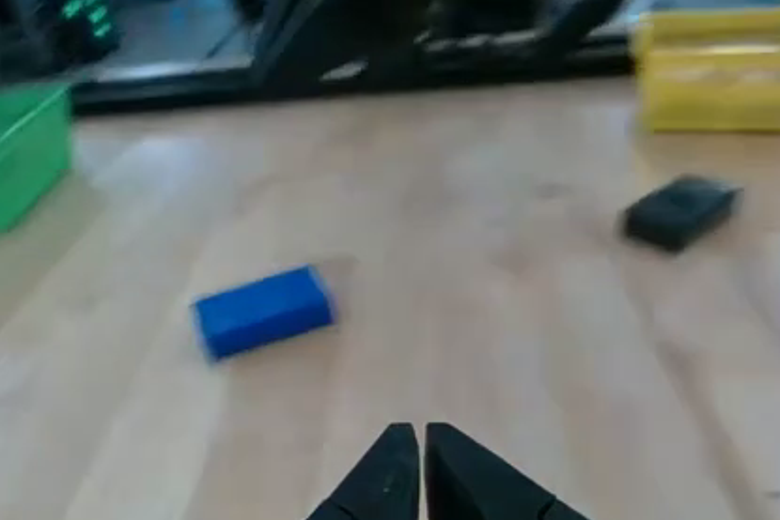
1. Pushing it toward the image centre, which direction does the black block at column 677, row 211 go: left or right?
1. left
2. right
1
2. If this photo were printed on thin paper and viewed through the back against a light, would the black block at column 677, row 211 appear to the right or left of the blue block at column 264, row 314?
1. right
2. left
2
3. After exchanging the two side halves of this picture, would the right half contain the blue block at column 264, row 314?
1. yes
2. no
1
